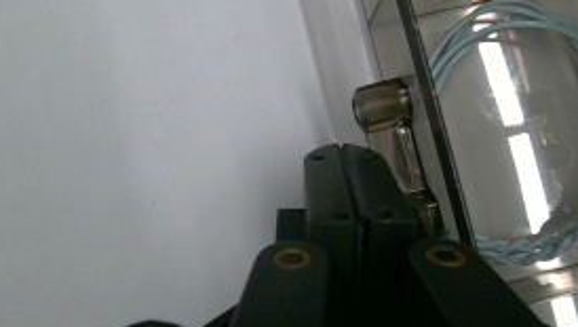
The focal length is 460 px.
depth of the spot at pixel (x=469, y=68)
Answer: roughly 11.7 centimeters
Give me the depth of the spot at pixel (x=401, y=110).
Answer: roughly 9.1 centimeters
Please verify whether the lens is less than 20 centimeters from the spot at pixel (x=562, y=216). True or false?
Answer: true
Could you check which is nearer to the camera, the spot at pixel (x=374, y=163) or the spot at pixel (x=110, y=26)?
Answer: the spot at pixel (x=374, y=163)
